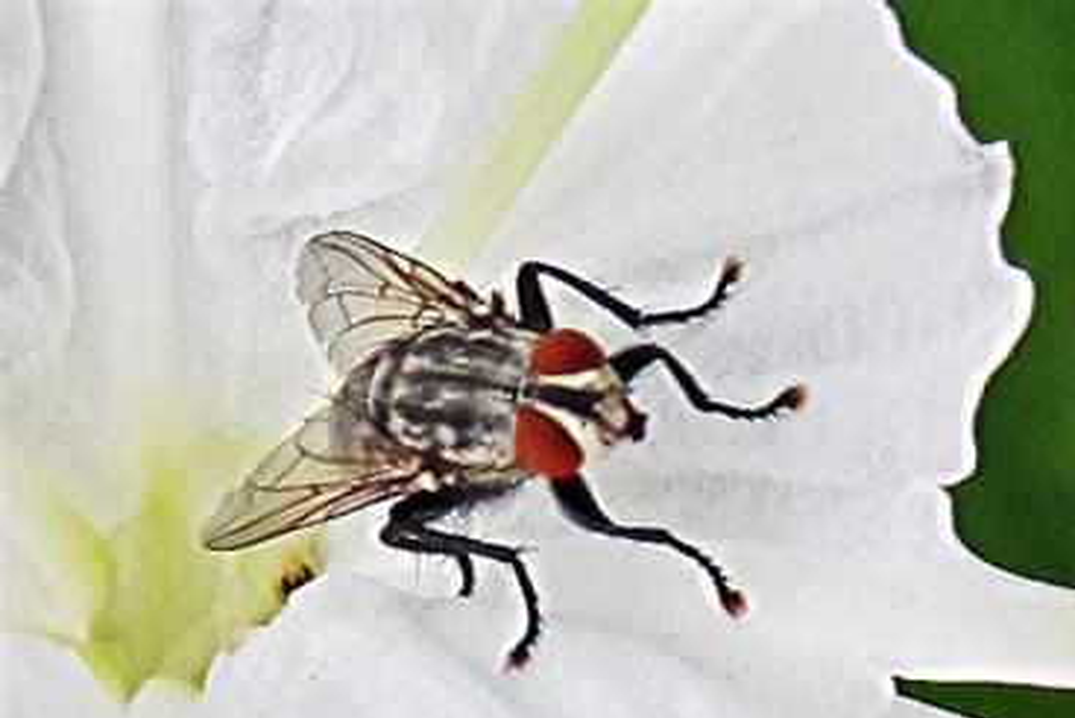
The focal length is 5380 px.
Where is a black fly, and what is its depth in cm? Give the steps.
Position in the image: (461, 408)
Opposite edges: (227, 496), (801, 402)
Size in the image = sqrt((801 - 227)^2 + (496 - 402)^2) = 582 px
Actual size: about 1.4 cm
Depth = focal length * actual size / size in the image = 5380 * 1.4 / 582 = 12.9 cm
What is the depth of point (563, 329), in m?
0.130
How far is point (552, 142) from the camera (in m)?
0.132
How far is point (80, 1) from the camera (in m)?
0.129
